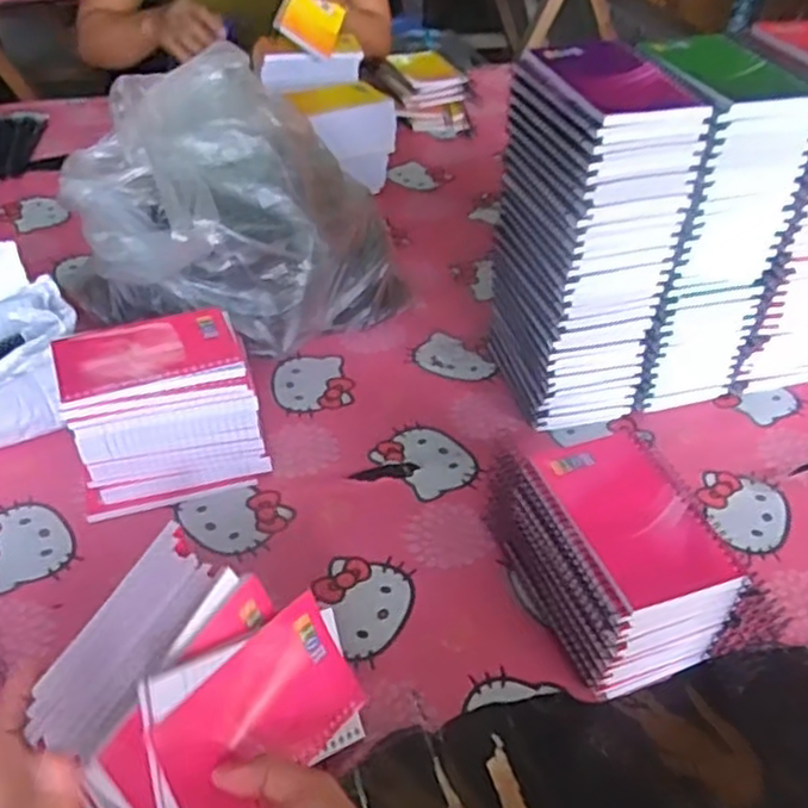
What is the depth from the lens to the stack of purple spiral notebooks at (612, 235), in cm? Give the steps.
Edge pixels: (607, 41), (568, 429)
True size across the view ~ 31.7 cm
Size in pixels = sqrt((607 - 568)**2 + (429 - 41)**2) = 390 px
Focal length ~ 820 px
Depth = focal length * true size / size in pixels = 820 * 31.7 / 390 = 66.7 cm
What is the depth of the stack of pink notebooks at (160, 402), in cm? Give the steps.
Edge pixels: (67, 429), (253, 383)
True size across the view ~ 15.0 cm
Size in pixels = sqrt((253 - 67)**2 + (429 - 383)**2) = 192 px
Depth = focal length * true size / size in pixels = 820 * 15.0 / 192 = 64.1 cm
